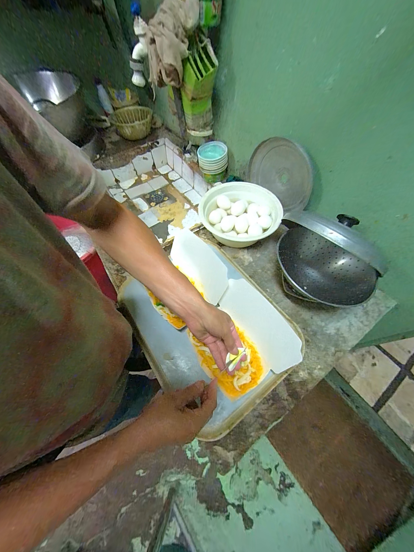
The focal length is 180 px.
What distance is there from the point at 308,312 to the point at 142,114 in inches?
46.31

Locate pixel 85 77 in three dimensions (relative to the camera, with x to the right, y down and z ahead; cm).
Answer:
(-57.0, -93.3, 86.4)

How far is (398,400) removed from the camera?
0.933 metres

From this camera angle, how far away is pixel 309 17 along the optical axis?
0.294 metres

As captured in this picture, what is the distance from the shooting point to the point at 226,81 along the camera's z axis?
0.564m

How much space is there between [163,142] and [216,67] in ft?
1.562

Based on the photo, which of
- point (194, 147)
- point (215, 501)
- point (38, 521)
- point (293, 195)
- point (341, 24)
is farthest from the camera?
point (215, 501)

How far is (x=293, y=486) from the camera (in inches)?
34.34

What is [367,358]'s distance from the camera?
1.024 meters

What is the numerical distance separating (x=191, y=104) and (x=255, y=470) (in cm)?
156.1

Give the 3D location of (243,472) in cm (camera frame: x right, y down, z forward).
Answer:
(18.1, 98.0, 90.5)

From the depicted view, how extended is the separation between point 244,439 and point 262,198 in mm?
644

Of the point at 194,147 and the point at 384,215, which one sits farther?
the point at 194,147

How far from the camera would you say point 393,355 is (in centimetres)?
101.5

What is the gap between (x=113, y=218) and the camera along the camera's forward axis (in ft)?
0.984

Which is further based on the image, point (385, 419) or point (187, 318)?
point (385, 419)

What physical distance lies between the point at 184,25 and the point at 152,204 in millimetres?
545

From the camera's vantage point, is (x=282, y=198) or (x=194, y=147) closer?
(x=282, y=198)

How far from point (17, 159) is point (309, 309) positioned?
597mm

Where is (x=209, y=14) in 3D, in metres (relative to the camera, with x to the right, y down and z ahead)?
(0.005, -0.624, 0.443)

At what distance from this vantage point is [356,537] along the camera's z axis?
776 mm

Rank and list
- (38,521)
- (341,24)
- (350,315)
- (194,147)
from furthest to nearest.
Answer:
(194,147)
(350,315)
(341,24)
(38,521)

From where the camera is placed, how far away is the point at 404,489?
807 mm
